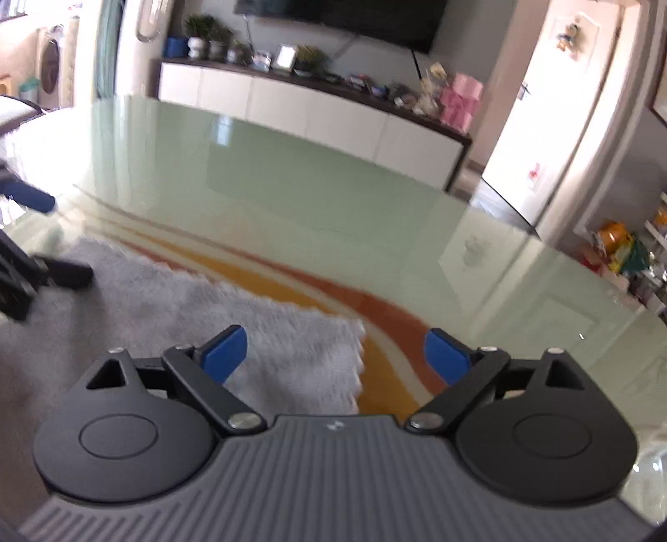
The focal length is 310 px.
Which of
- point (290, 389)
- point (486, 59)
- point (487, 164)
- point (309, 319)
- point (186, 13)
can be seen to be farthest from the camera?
point (487, 164)

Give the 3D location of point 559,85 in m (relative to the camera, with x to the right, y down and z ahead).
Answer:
(1.708, -1.300, 1.614)

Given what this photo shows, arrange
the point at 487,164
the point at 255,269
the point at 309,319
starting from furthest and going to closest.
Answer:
the point at 487,164
the point at 255,269
the point at 309,319

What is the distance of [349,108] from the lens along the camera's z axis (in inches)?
54.76

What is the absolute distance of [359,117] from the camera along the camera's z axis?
4.603 feet

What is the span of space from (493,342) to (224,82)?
180.7 centimetres

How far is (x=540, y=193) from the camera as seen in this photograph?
74.81 inches

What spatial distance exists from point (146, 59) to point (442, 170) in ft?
6.582

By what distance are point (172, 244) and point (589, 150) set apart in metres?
2.258

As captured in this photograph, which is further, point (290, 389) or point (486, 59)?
point (486, 59)

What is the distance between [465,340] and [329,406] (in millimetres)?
121

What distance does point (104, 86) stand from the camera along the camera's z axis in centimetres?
147.7

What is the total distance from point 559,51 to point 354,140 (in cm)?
196.2

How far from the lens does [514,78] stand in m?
1.975

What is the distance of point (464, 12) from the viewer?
116.6 centimetres

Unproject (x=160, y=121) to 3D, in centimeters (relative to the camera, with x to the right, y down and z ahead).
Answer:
(-27.5, -21.2, 39.6)

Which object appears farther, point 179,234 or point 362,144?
point 362,144

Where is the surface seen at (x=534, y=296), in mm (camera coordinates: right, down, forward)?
(216, 44, 285)

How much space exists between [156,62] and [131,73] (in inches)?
7.84

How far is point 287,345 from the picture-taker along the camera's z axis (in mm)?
168

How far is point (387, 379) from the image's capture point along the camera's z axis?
16.9cm

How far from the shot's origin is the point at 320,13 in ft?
4.390

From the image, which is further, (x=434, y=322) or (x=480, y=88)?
(x=480, y=88)
